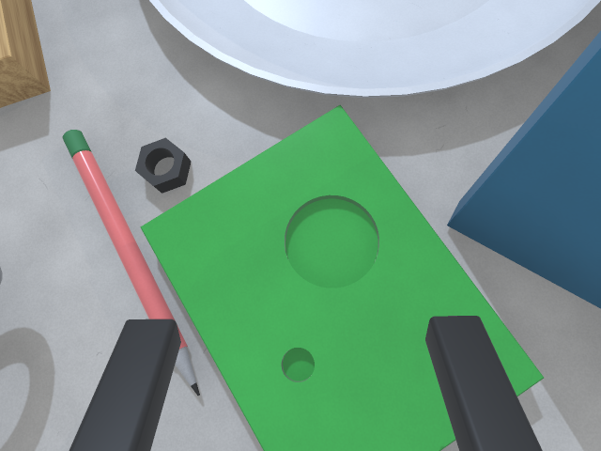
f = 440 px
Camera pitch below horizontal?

76°

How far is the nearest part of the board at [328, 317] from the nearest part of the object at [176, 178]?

1.3 cm

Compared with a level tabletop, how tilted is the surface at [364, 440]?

0°

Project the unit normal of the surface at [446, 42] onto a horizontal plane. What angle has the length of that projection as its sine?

17°

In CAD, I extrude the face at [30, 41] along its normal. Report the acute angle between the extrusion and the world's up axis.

90°

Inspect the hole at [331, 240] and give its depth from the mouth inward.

0.5 cm

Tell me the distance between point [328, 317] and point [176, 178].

8.6 cm

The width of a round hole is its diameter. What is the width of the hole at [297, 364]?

1.2 cm

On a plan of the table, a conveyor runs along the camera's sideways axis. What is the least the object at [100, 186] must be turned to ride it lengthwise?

60°

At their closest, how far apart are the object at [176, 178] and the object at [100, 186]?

1.4 cm

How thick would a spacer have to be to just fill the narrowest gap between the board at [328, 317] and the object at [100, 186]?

0.7 cm

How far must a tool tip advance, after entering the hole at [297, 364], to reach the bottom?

0.5 cm

